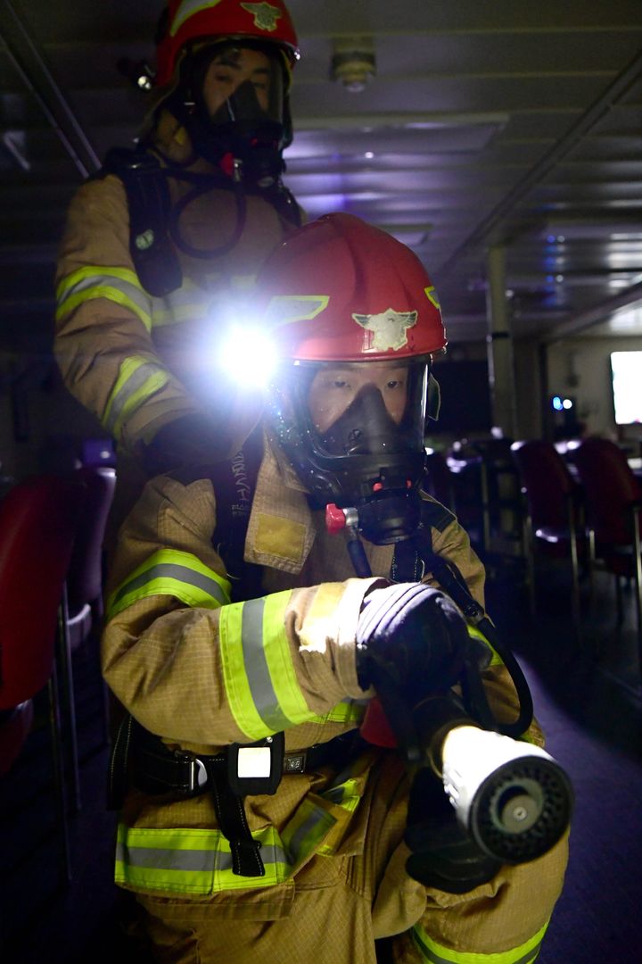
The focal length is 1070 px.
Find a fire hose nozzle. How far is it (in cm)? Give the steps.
Location: (506, 793)
Edge pixels: (448, 732), (554, 843)
Apparent size = √((554 − 448)² + (843 − 732)²) = 153 px
Actual size ≈ 12.5 cm
Distance = focal length × actual size / apparent size = 1070 × 12.5 / 153 = 87.4 cm
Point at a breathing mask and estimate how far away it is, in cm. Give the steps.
Location: (358, 445)
Edge pixels: (308, 364), (410, 532)
Apparent size = √((410 − 308)² + (532 − 364)²) = 197 px
Actual size ≈ 23.4 cm
Distance = focal length × actual size / apparent size = 1070 × 23.4 / 197 = 127.1 cm
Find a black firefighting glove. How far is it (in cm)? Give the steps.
Location: (408, 652)
Edge pixels: (408, 760), (414, 582)
Apparent size = √((414 − 408)² + (760 − 582)²) = 178 px
Actual size ≈ 16.2 cm
Distance = focal length × actual size / apparent size = 1070 × 16.2 / 178 = 97.4 cm
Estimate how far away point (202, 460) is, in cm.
129.9
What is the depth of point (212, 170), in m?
1.713
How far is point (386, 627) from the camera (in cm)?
96.5
